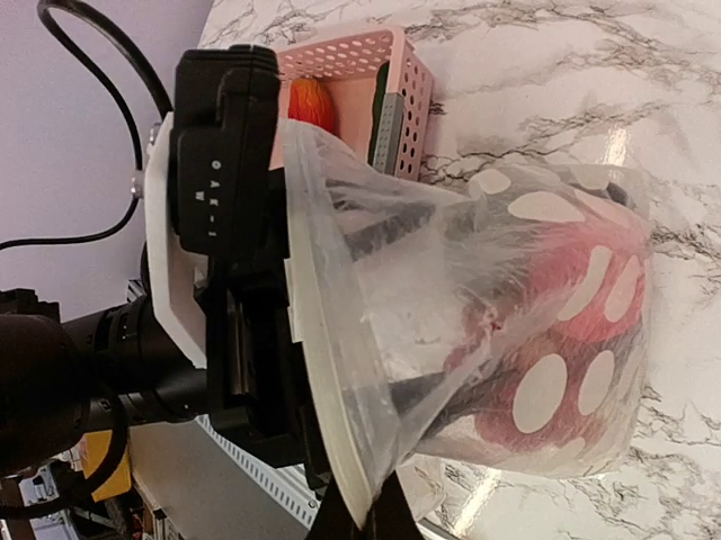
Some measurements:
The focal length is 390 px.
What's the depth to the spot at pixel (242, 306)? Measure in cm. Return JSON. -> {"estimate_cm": 14.5}
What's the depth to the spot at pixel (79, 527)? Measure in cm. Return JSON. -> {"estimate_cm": 231.9}
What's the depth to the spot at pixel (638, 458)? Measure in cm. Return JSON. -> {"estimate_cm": 22.3}
